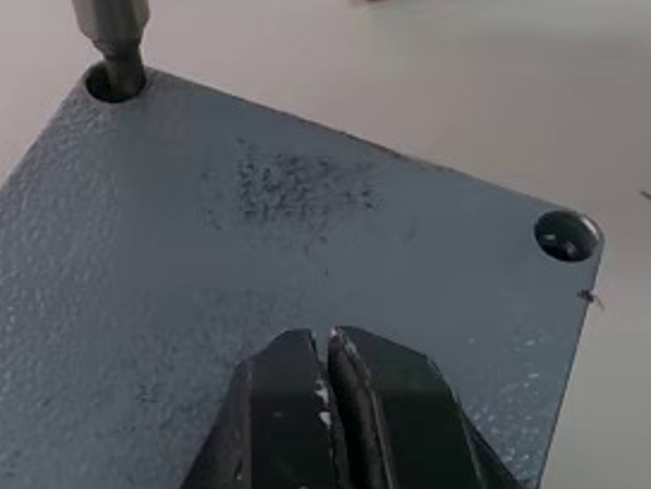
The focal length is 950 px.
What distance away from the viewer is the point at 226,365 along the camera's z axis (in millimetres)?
105

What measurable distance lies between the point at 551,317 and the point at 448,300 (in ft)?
0.040

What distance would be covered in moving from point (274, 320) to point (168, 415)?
0.017 metres

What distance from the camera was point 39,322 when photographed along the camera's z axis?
106 mm

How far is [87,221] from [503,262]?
2.02 inches

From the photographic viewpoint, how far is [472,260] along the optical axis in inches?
4.62

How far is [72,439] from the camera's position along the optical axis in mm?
98

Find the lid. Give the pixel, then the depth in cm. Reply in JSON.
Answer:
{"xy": [187, 312], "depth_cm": 10.9}

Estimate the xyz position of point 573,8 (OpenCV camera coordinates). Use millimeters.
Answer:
(58, -55, 229)

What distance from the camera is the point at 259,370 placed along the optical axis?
0.083 meters

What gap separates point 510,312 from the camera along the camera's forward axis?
114mm

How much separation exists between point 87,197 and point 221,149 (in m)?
0.019

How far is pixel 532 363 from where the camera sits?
0.110 m

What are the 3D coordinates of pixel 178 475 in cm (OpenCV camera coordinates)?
(-1.5, 2.4, 9.6)

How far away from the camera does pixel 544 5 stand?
0.751ft
